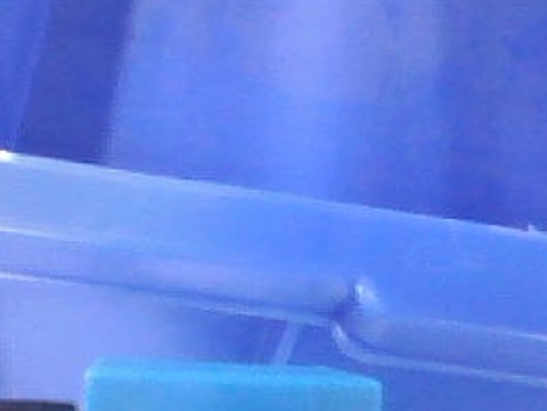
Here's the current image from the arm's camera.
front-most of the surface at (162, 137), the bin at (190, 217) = The bin at (190, 217)
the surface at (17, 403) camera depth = 116 mm
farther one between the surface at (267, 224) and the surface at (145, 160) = The surface at (145, 160)
